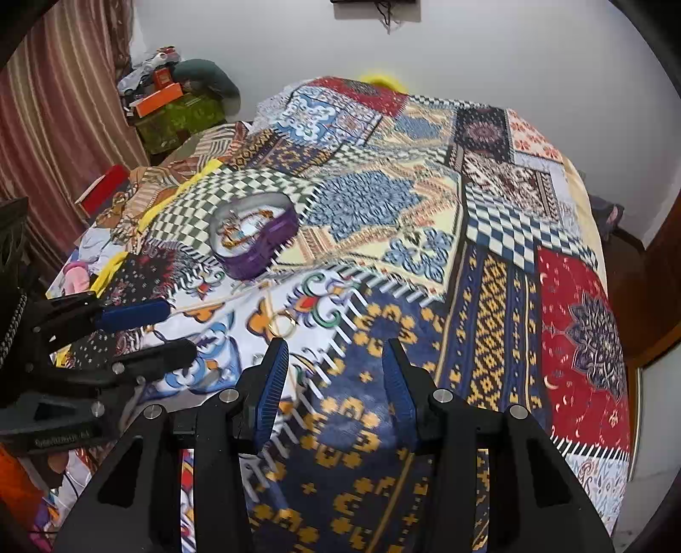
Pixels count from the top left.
How far into the scene is the spot at pixel column 407, row 127, counting from the camera? 20.3in
What is the depth value of the patchwork bedspread at pixel column 490, row 238? 8.3in
So which is further, the spot at pixel column 553, row 303 or the spot at pixel column 365, row 444? the spot at pixel column 553, row 303
